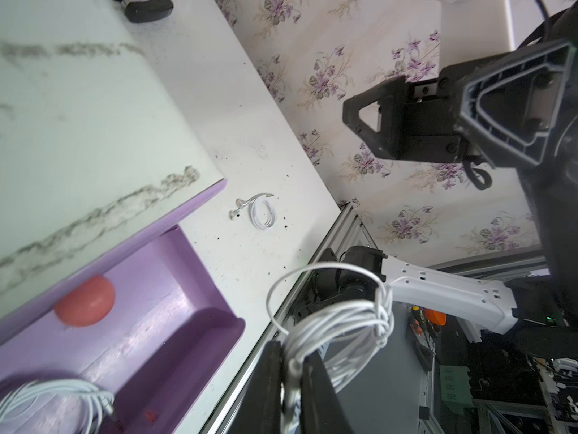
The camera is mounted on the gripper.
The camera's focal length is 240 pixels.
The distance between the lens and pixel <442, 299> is 0.39 m.
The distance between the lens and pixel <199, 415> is 0.31 m.
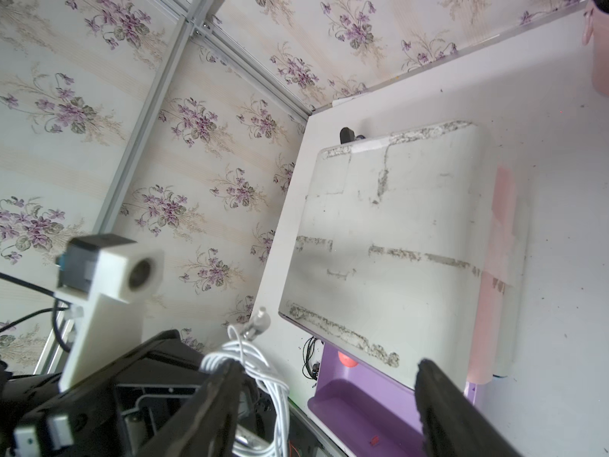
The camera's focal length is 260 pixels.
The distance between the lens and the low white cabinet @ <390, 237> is 0.21 m.
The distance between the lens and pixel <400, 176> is 0.22 m.
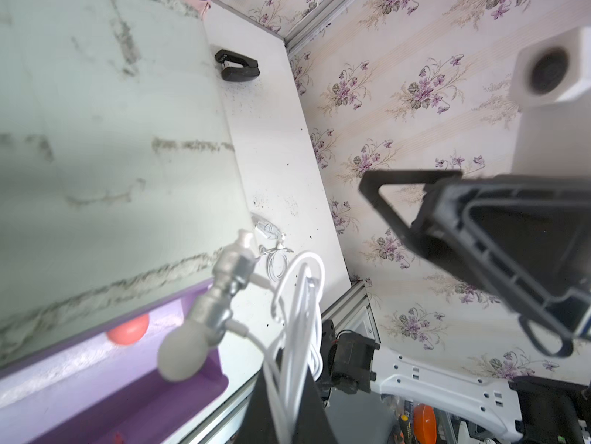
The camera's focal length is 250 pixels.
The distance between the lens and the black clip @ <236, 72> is 0.52 m.
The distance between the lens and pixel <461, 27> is 0.55 m.
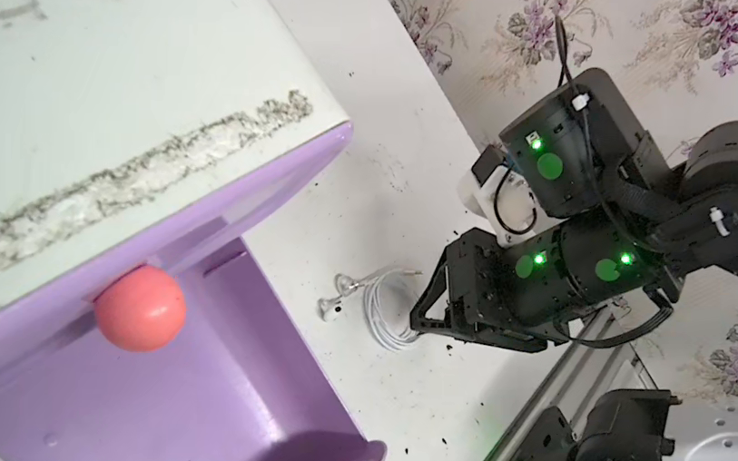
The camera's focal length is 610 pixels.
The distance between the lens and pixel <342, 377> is 0.46 m.
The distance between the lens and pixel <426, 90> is 0.71 m.
